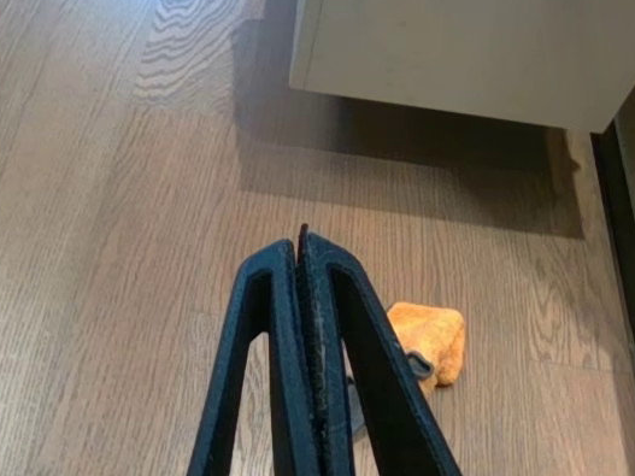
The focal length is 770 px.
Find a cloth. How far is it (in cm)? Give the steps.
Location: (431, 336)
Edge pixels: (418, 304), (456, 382)
Apparent size = sqrt((456 - 418)^2 + (382 - 304)^2) = 87 px
Physical size: about 9.5 cm
Depth = focal length * physical size / apparent size = 770 * 9.5 / 87 = 84.1 cm
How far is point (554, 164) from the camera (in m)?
1.041
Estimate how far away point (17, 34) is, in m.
1.080
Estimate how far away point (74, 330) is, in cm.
82.8
